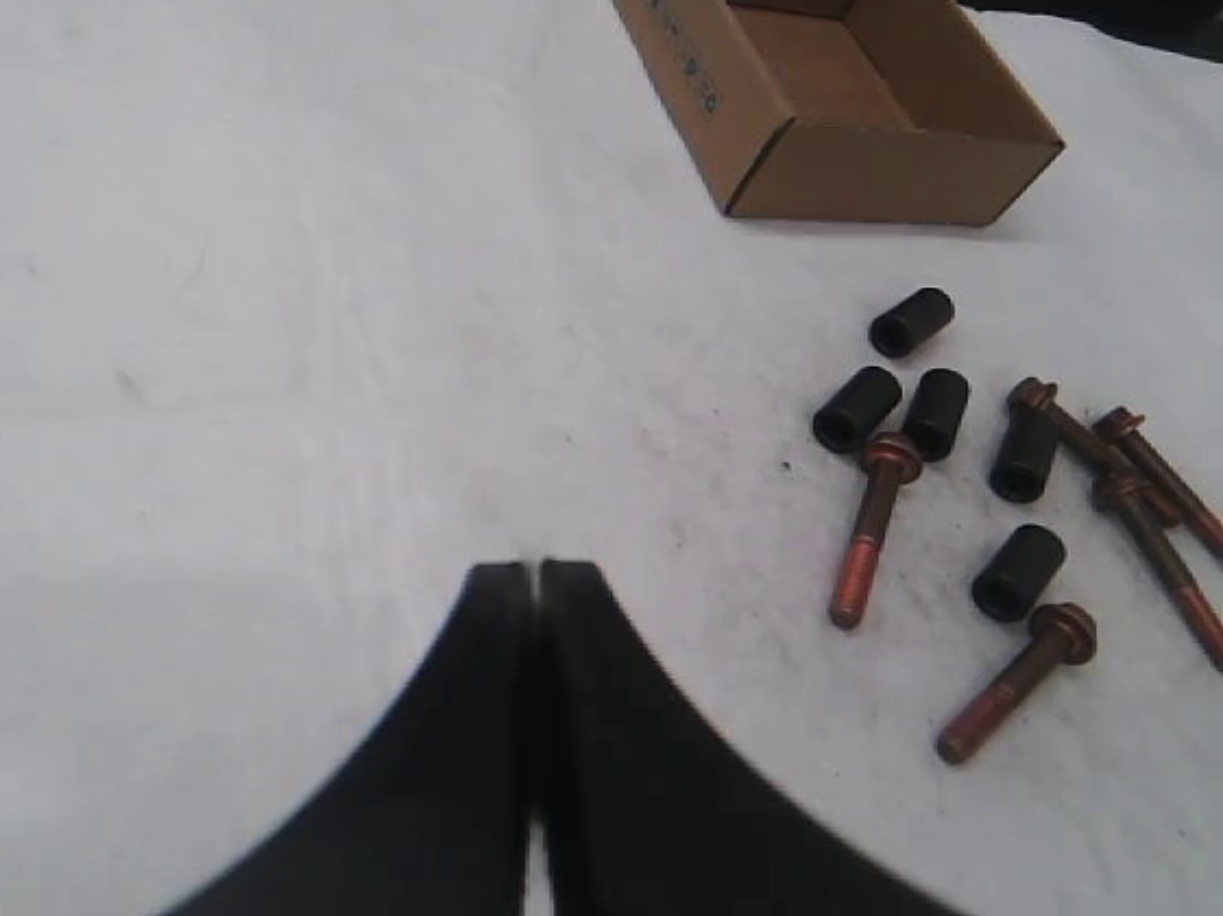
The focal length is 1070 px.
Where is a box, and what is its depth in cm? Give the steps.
Position in the image: (692, 46)
Opposite edges: (629, 36), (1053, 129)
Apparent size = √((1053 - 629)² + (129 - 36)²) = 434 px
Actual size ≈ 18.5 cm
Distance from the camera = focal length × actual size / apparent size = 1070 × 18.5 / 434 = 45.6 cm
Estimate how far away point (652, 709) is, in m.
0.086
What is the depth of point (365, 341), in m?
0.317
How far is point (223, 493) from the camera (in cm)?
27.2
